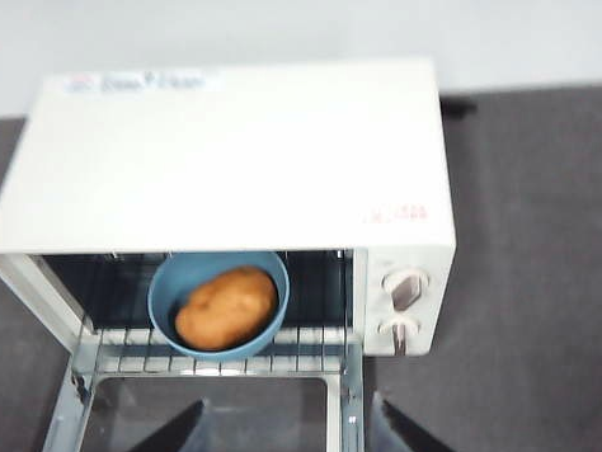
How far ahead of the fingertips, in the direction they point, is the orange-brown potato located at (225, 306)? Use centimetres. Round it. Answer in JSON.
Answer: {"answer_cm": 33}
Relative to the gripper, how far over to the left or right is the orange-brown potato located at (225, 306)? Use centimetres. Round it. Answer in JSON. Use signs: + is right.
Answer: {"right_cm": -6}
